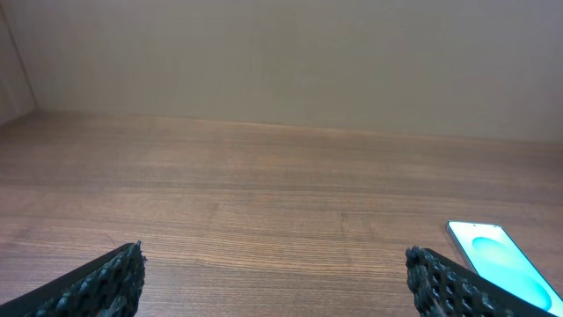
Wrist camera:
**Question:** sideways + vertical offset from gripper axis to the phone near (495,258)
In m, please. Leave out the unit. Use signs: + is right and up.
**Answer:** 0.244, -0.171

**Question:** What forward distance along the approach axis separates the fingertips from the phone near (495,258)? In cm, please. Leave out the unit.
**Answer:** 16.9

